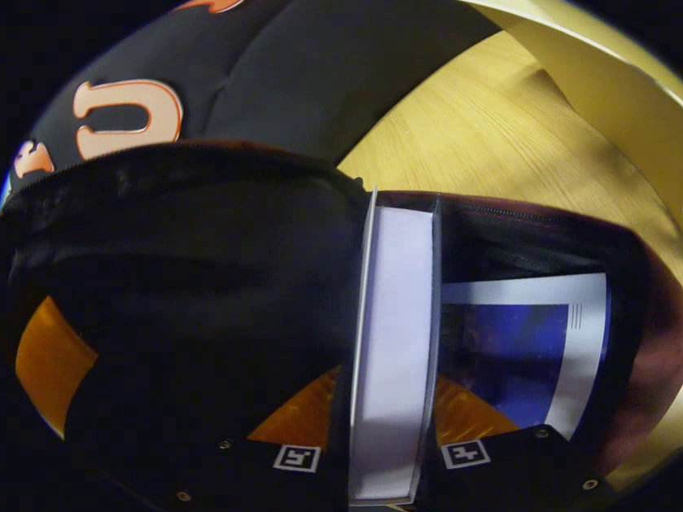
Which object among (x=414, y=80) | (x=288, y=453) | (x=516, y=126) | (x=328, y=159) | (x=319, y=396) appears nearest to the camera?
(x=288, y=453)

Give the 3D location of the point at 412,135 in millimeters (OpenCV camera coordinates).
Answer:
(109, -227, 375)

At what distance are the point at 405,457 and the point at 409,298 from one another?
0.09 metres

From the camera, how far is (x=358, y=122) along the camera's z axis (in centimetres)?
44.2

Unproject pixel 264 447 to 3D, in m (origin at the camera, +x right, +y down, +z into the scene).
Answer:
(-0.029, 0.071, 0.062)

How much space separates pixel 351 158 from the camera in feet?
1.73

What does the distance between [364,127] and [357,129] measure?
1.4 centimetres

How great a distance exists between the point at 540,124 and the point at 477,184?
0.12 m

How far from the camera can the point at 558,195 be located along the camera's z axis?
0.559 ft

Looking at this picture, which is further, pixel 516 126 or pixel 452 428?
pixel 516 126

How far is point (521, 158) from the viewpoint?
0.686ft

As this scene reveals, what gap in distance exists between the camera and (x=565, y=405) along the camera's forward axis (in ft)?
0.31

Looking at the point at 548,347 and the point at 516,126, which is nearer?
the point at 548,347

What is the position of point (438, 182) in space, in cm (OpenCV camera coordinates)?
(12.3, -11.0, 31.1)

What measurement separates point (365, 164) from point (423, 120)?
6.13 inches

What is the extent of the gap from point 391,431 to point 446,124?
40.3cm

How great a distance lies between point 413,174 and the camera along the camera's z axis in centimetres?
35.7

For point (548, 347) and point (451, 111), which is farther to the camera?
point (451, 111)

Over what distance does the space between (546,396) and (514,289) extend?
0.310ft

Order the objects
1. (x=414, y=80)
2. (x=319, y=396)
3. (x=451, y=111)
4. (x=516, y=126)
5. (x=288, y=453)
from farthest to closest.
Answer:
(x=414, y=80)
(x=451, y=111)
(x=516, y=126)
(x=319, y=396)
(x=288, y=453)

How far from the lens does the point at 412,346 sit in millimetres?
104

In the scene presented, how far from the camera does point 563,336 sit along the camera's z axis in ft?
0.38

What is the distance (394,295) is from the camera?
0.376ft
